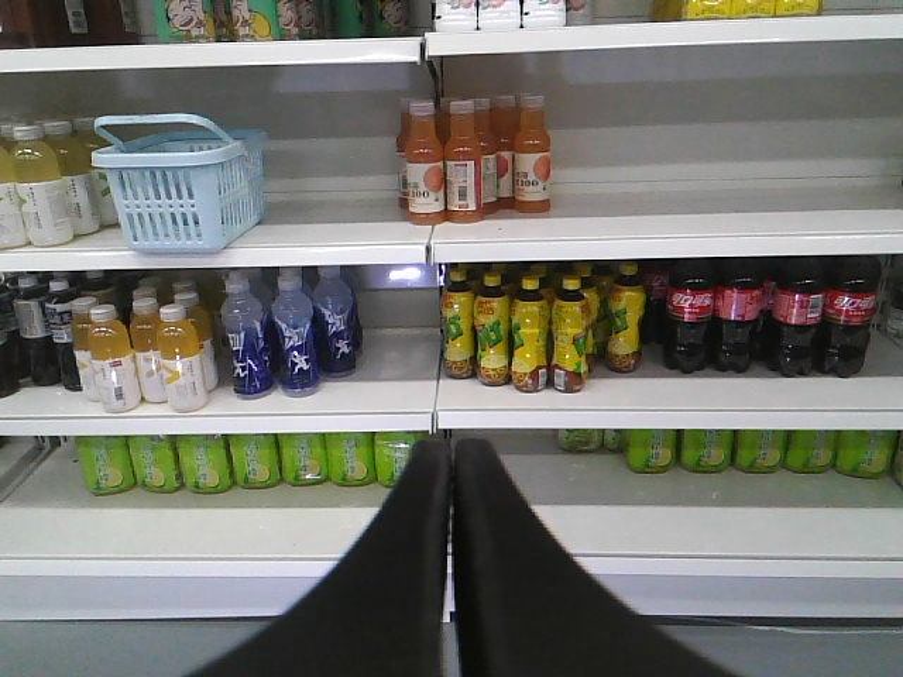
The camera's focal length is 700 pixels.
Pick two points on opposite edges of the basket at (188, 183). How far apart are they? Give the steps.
Physical size ≈ 25.4 cm
Edge pixels: (109, 183), (263, 183)
Size in the image = 263 - 109 = 154 px
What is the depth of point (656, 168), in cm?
136.2
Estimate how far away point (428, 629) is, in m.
0.066
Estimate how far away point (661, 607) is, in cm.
125.6
